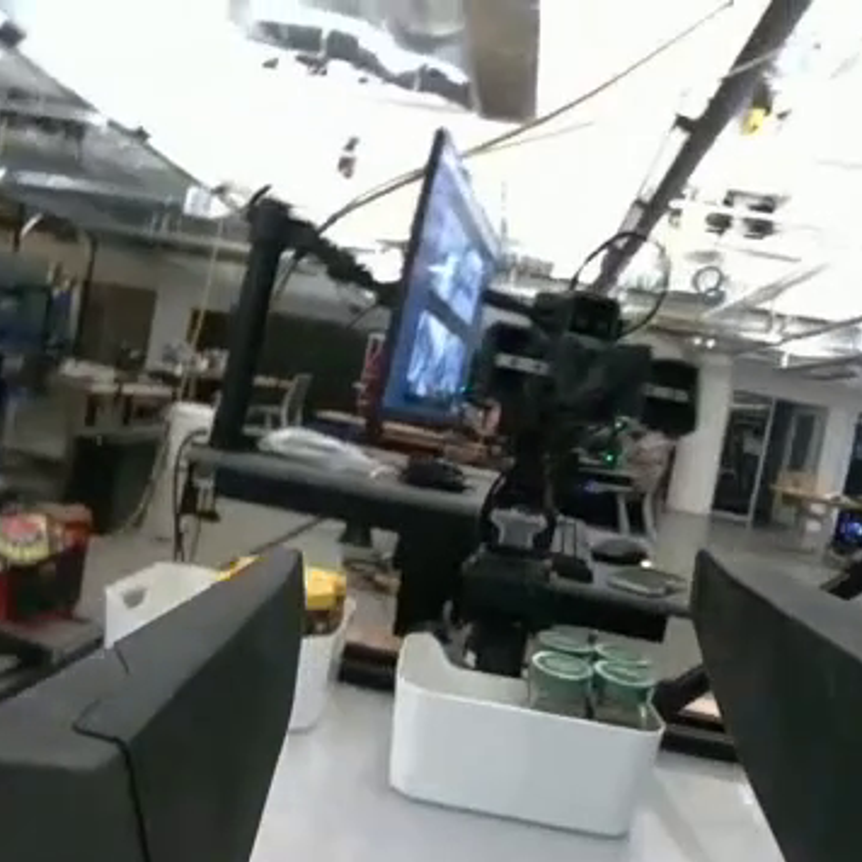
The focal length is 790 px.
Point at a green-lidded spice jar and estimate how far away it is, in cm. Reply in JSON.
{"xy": [560, 674], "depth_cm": 55.9}
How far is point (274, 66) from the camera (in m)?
4.535
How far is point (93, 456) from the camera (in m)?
4.674
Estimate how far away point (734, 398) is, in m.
5.232
